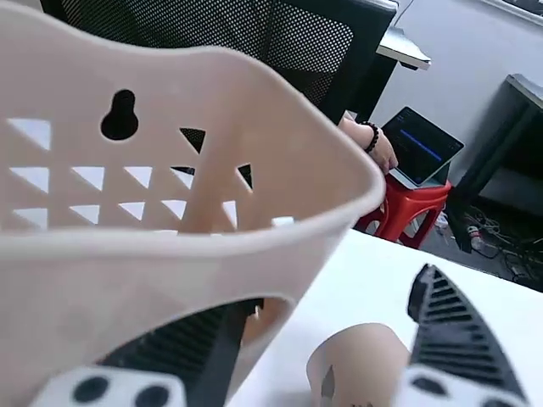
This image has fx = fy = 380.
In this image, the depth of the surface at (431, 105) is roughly 74.6in.
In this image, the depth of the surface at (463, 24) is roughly 64.5in.
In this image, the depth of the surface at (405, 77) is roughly 71.9in.
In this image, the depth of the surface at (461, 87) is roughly 71.5in.
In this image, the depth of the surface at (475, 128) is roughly 76.3in.
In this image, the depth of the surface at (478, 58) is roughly 67.7in.
